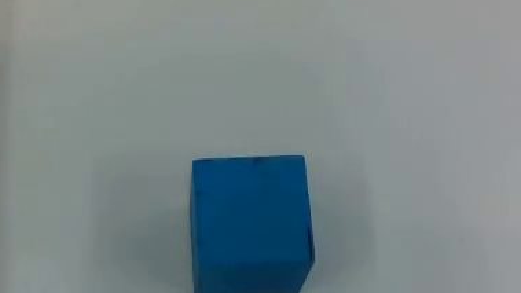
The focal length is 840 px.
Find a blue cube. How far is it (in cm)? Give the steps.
Pixel: (250, 224)
Edge pixels: (191, 228), (311, 224)
Apparent span = sqrt((311 - 191)^2 + (228 - 224)^2) = 120 px
True span ≈ 5.0 cm
Depth = focal length * true span / apparent span = 840 * 5.0 / 120 = 35.0 cm
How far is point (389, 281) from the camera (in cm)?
39.7
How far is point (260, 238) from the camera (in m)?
0.349
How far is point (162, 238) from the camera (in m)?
0.406
